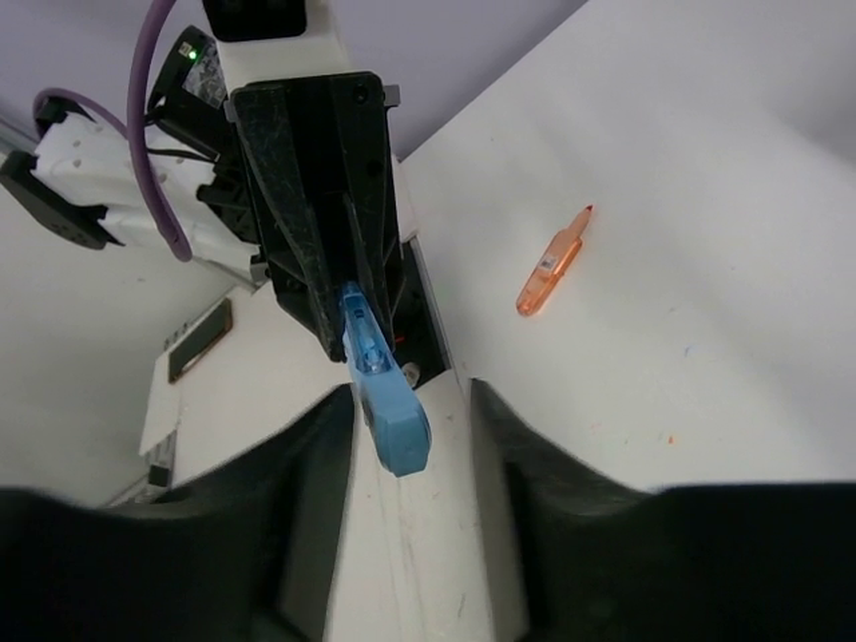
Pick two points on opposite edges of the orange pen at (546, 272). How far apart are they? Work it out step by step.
Physical size: about 12.0 cm
Opposite edges: (520, 314), (591, 204)
Size in pixels = sqrt((591 - 520)^2 + (314 - 204)^2) = 131 px
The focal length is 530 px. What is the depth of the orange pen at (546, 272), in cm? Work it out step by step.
Depth = focal length * physical size / size in pixels = 530 * 12.0 / 131 = 48.5 cm
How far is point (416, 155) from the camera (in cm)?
72.4
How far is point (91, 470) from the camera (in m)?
1.249
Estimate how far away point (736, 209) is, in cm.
39.6
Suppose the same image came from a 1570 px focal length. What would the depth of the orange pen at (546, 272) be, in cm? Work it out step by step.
Depth = focal length * physical size / size in pixels = 1570 * 12.0 / 131 = 143.8 cm
